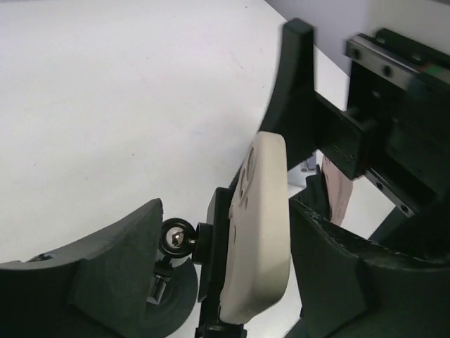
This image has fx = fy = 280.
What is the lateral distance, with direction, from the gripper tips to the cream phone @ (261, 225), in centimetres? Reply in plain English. The off-center distance of the cream phone @ (261, 225) from the gripper centerline is 1.5 centimetres to the right.
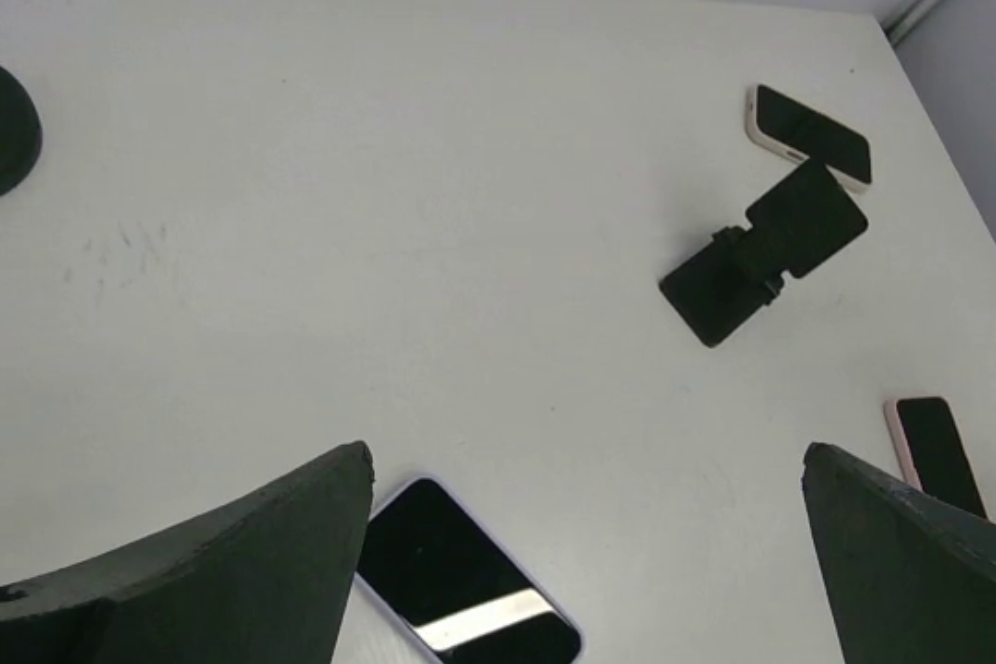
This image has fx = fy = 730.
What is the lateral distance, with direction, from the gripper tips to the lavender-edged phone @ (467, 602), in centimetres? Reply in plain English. The off-center distance of the lavender-edged phone @ (467, 602) from the gripper centerline is 7.3 centimetres to the left.
